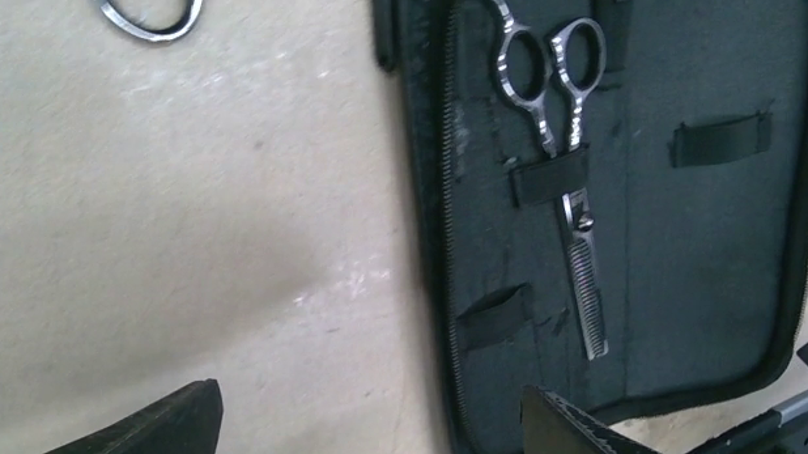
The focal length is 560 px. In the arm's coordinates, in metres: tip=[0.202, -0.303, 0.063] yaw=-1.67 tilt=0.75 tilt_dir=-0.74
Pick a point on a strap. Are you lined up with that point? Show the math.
Strap: at (714, 143)
Going straight down, the gripper lands at: (297, 339)
Gap right in the picture ≈ 0.181 m
Gap up in the picture ≈ 0.068 m
Picture right, in the arm's axes = (cos(yaw), sin(yaw)) = (cos(-1.67), sin(-1.67)) = (-0.099, -0.995)
Picture up, in the arm's axes = (-sin(yaw), cos(yaw)) = (0.995, -0.099)
Move = gap right · picture right + gap up · picture up = 0.181 · (-0.099, -0.995) + 0.068 · (0.995, -0.099) = (0.050, -0.187) m
New position = tip + move = (0.202, -0.303) + (0.050, -0.187) = (0.252, -0.490) m
Length of the move = √(0.050² + (-0.187)²) = 0.194 m
Lined up (within 0.02 m)? 0.194 ≥ 0.02, so no
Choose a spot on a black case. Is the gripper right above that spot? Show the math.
Black case: at (706, 104)
Going straight down, the gripper lands at: (297, 339)
Gap right in the picture ≈ 0.177 m
Gap up in the picture ≈ 0.084 m
Picture right, in the arm's axes = (cos(yaw), sin(yaw)) = (cos(-1.67), sin(-1.67)) = (-0.099, -0.995)
Picture up, in the arm's axes = (-sin(yaw), cos(yaw)) = (0.995, -0.099)
Move = gap right · picture right + gap up · picture up = 0.177 · (-0.099, -0.995) + 0.084 · (0.995, -0.099) = (0.066, -0.184) m
New position = tip + move = (0.202, -0.303) + (0.066, -0.184) = (0.268, -0.487) m
Length of the move = √(0.066² + (-0.184)²) = 0.195 m
Lined up (within 0.02 m)? 0.195 ≥ 0.02, so no
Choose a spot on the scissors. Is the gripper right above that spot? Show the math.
Scissors: at (575, 217)
Going straight down, the gripper lands at: (297, 339)
Gap right in the picture ≈ 0.115 m
Gap up in the picture ≈ 0.038 m
Picture right, in the arm's axes = (cos(yaw), sin(yaw)) = (cos(-1.67), sin(-1.67)) = (-0.099, -0.995)
Picture up, in the arm's axes = (-sin(yaw), cos(yaw)) = (0.995, -0.099)
Move = gap right · picture right + gap up · picture up = 0.115 · (-0.099, -0.995) + 0.038 · (0.995, -0.099) = (0.026, -0.118) m
New position = tip + move = (0.202, -0.303) + (0.026, -0.118) = (0.228, -0.421) m
Length of the move = √(0.026² + (-0.118)²) = 0.121 m
Lined up (within 0.02 m)? 0.121 ≥ 0.02, so no
